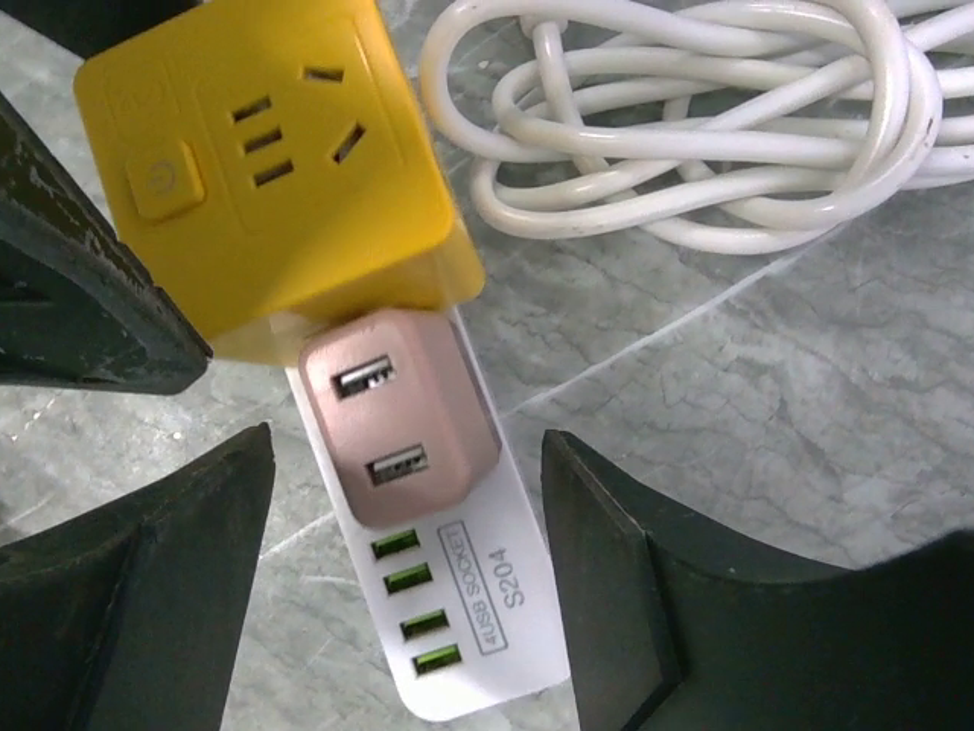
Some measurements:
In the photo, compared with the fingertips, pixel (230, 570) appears lower.
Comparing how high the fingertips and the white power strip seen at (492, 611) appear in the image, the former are higher.
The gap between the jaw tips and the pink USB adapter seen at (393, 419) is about 2.8 cm.
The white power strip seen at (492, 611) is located 5.2 cm from the end effector's fingertips.
